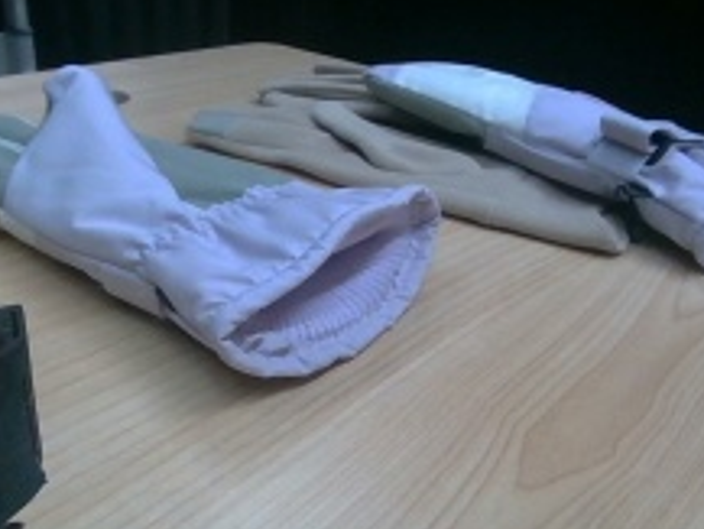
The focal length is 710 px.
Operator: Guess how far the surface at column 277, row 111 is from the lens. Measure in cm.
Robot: 43.4
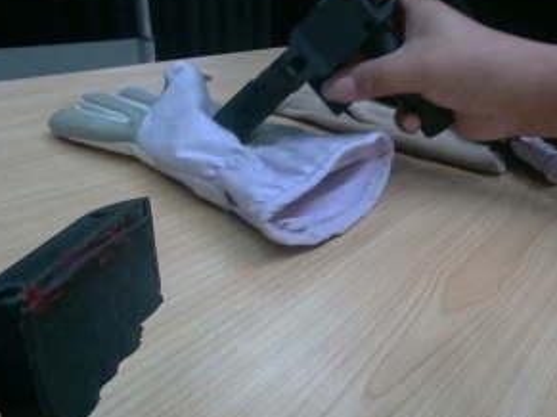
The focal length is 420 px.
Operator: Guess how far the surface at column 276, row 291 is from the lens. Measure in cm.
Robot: 19.0
